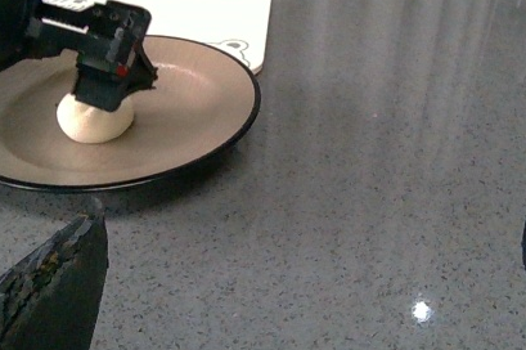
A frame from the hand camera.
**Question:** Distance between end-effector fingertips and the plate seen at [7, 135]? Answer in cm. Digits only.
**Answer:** 33

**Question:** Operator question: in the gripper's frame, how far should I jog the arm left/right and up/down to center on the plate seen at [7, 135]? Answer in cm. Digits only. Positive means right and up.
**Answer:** (-19, -13)

